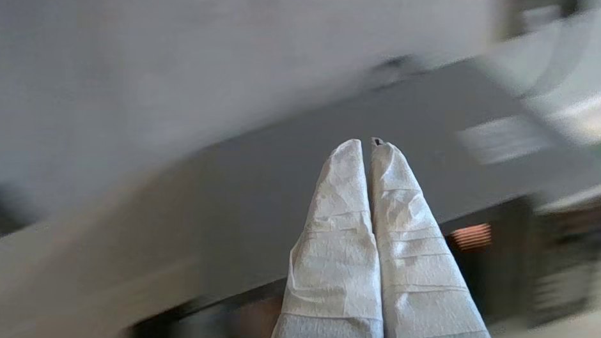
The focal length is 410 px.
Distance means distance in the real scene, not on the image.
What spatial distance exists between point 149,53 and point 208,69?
3.26 inches

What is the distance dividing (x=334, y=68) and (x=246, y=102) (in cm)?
15.2

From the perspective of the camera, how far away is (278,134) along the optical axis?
2.144ft

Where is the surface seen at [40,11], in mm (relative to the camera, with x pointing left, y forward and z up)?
(330, 546, 201)

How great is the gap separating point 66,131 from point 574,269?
0.721 meters

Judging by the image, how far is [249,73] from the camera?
2.121 feet

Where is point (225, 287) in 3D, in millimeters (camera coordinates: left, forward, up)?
(81, 451, -129)

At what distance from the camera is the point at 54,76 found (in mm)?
594

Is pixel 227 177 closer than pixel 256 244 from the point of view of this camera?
No

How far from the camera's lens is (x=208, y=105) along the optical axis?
2.175ft

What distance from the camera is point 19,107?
608 millimetres

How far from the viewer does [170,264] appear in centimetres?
84.7

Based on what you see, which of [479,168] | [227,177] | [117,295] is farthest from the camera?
[117,295]

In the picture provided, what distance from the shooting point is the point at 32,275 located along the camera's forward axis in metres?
0.789

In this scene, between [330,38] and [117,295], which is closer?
[330,38]

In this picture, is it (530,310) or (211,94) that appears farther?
(211,94)

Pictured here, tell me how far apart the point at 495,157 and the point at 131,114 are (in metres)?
0.521

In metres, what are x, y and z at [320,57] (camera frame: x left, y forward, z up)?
(-0.031, 0.653, 0.176)

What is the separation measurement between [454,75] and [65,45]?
0.557 meters

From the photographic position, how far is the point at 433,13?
0.649 metres

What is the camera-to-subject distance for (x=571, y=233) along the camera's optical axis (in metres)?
0.427

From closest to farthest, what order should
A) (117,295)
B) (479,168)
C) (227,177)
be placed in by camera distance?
(479,168) → (227,177) → (117,295)

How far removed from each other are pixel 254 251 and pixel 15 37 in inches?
16.56
